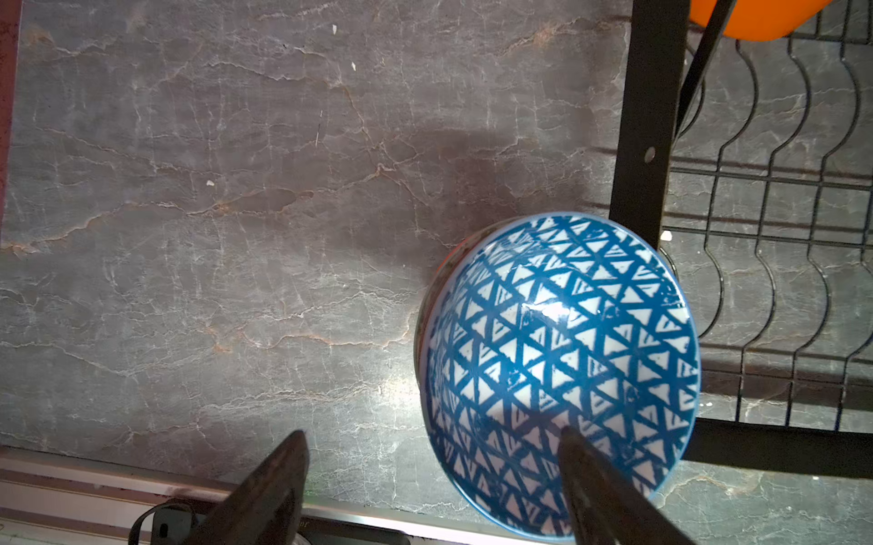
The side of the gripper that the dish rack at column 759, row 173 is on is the right.
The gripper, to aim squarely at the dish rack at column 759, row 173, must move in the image up.
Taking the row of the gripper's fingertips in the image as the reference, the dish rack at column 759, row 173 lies above it.
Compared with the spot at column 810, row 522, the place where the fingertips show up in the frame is higher.
